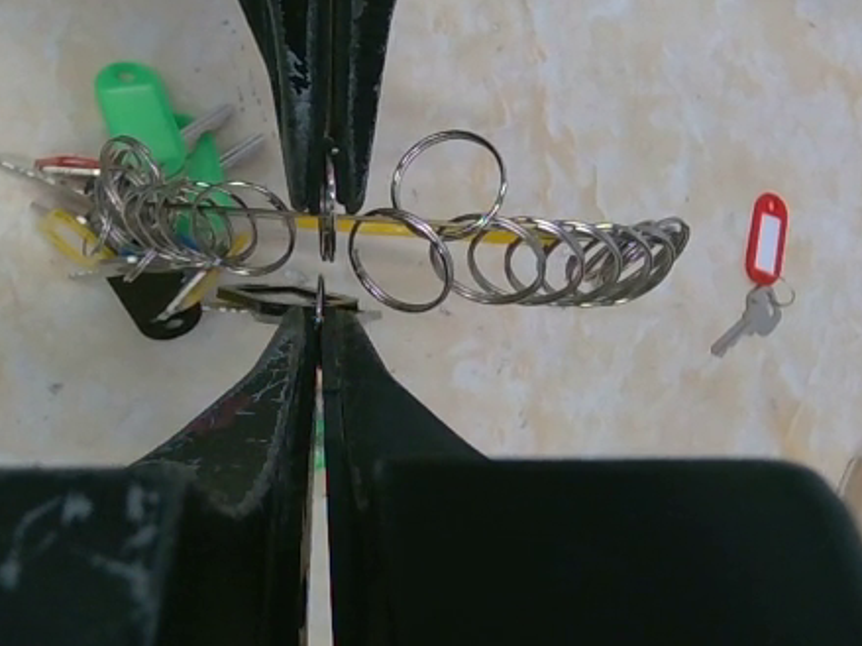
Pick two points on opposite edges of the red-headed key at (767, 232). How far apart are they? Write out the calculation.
Real span ≈ 4.8 cm
Edge pixels: (760, 282), (773, 193)
Span in pixels = sqrt((773 - 760)^2 + (282 - 193)^2) = 90 px
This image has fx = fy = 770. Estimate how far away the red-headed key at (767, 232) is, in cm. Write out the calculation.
Depth = focal length * real span / span in pixels = 770 * 4.8 / 90 = 41.1 cm
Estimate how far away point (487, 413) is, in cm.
31.9
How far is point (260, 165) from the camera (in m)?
0.282
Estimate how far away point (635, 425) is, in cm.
35.4
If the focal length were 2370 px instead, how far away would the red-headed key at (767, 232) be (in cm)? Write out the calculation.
Depth = focal length * real span / span in pixels = 2370 * 4.8 / 90 = 126.4 cm
